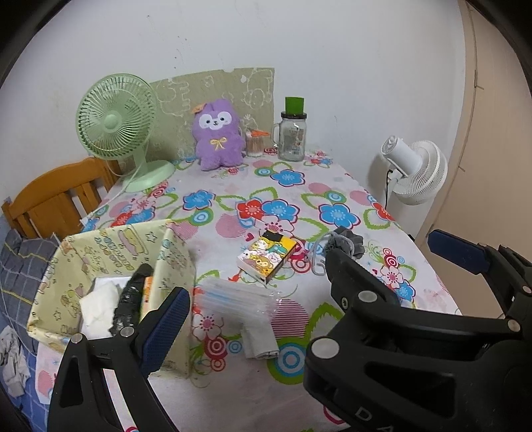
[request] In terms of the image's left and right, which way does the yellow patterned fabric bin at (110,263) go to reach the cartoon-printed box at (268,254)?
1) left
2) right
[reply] 2
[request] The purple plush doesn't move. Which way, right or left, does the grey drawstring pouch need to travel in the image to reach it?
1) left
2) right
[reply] 1
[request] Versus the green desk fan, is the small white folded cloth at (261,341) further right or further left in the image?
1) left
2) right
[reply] 2
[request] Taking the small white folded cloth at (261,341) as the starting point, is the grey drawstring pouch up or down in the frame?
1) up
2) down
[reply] 1
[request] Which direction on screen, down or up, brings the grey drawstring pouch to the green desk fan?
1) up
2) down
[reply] 1
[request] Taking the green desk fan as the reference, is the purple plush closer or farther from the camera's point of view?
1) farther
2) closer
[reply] 1
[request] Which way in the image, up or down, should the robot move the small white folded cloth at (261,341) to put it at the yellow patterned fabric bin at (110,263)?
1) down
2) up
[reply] 2
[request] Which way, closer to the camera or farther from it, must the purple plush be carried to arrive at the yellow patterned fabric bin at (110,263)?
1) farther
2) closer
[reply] 2
